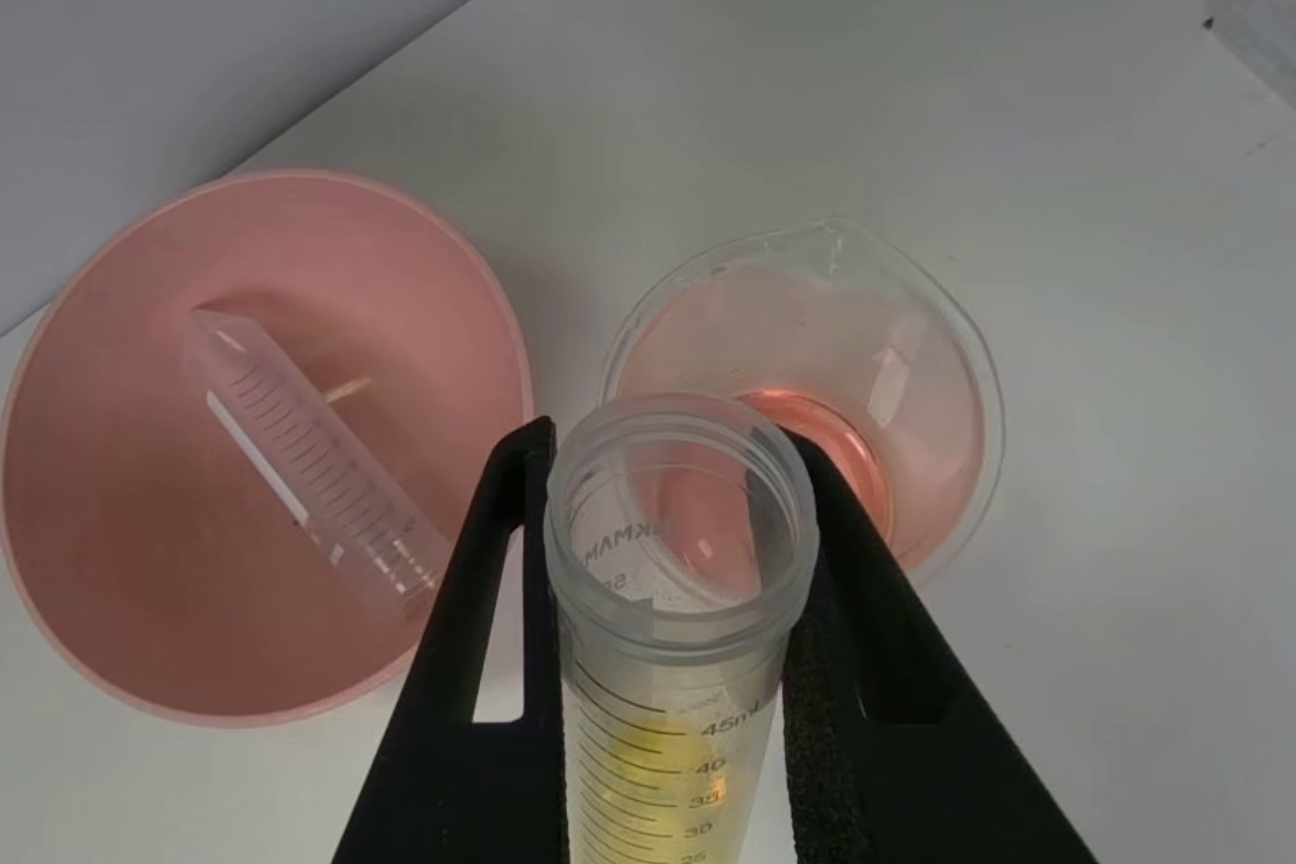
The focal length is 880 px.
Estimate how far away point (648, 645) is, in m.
0.096
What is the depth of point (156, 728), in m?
0.301
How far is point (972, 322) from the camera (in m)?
0.281
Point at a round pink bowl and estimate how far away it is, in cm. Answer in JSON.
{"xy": [191, 604], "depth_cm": 26.6}
